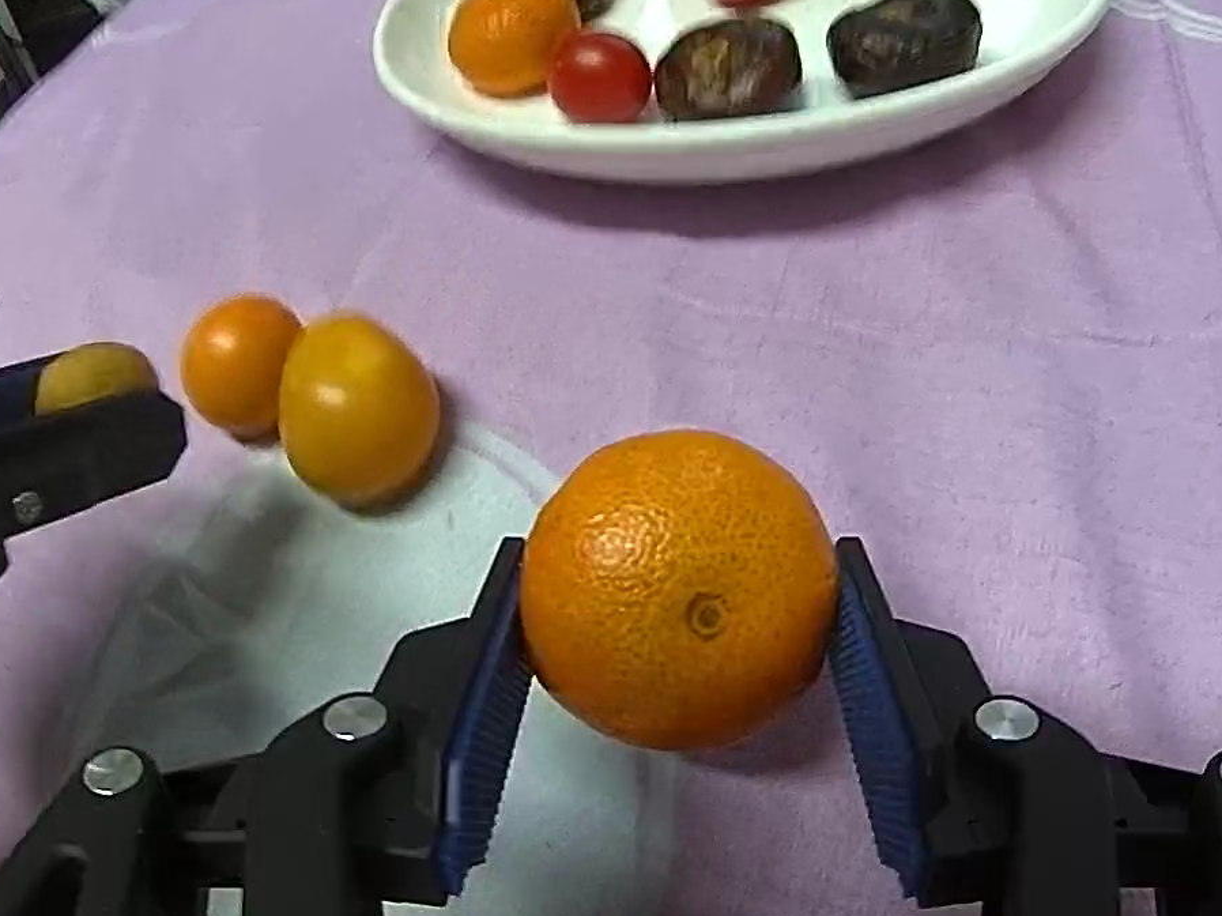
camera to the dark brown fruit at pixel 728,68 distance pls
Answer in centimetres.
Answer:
About 21.3 centimetres
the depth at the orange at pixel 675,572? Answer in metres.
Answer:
About 0.095 metres
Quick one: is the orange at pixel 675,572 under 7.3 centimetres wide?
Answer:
Yep
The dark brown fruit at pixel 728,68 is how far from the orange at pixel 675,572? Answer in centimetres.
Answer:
About 15.5 centimetres
